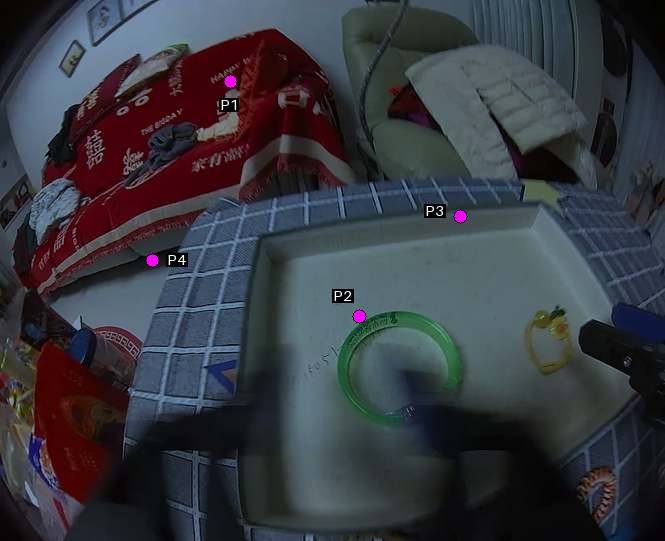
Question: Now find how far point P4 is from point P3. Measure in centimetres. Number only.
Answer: 145.0

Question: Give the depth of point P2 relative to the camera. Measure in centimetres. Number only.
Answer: 18.3

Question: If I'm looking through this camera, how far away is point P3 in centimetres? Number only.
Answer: 20.8

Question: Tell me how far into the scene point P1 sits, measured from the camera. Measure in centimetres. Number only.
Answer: 90.8

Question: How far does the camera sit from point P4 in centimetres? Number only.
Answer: 113.6

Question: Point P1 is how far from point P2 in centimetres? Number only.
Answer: 138.5

